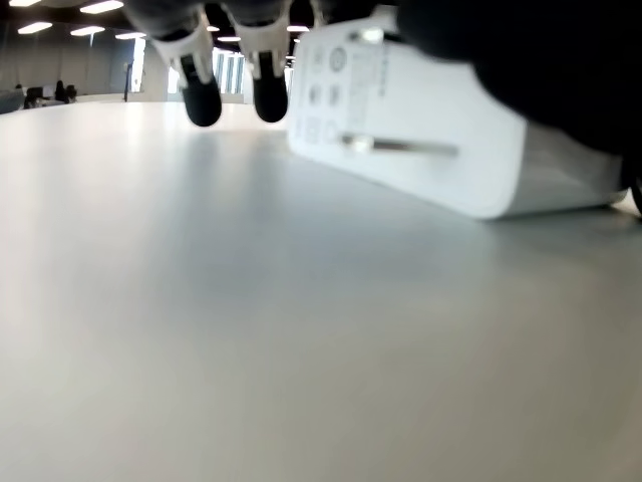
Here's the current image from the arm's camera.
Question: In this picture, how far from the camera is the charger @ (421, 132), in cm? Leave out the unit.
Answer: 6.3

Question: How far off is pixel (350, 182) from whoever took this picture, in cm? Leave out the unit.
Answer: 7.5

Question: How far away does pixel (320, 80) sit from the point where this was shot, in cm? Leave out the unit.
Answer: 8.1

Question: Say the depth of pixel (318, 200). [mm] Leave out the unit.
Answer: 62

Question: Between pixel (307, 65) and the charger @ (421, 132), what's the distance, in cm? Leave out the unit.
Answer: 3.4

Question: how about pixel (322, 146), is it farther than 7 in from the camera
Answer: No

